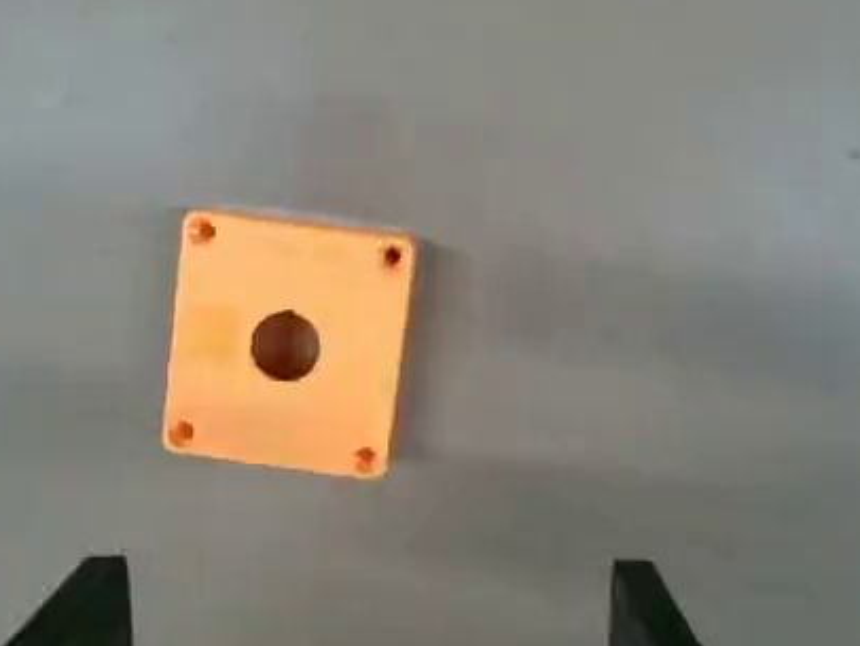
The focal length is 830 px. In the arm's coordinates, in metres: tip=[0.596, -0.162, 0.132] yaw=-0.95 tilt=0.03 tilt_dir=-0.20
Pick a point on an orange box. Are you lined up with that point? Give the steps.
Orange box: at (244, 401)
Spot straight below the gripper: (389, 436)
Offset right in the picture ≈ -0.045 m
Offset up in the picture ≈ 0.011 m
Picture right, in the arm's axes = (cos(yaw), sin(yaw)) = (cos(-0.95), sin(-0.95)) = (0.582, -0.813)
Picture up, in the arm's axes = (-sin(yaw), cos(yaw)) = (0.813, 0.582)
Move = offset right × picture right + offset up × picture up = -0.045 × (0.582, -0.813) + 0.011 × (0.813, 0.582) = (-0.017, 0.043) m
New position = tip + move = (0.596, -0.162) + (-0.017, 0.043) = (0.579, -0.119) m
Distance to move = √((-0.017)² + 0.043²) = 0.046 m
Lined up (within 0.02 m)? 0.046 ≥ 0.02, so no
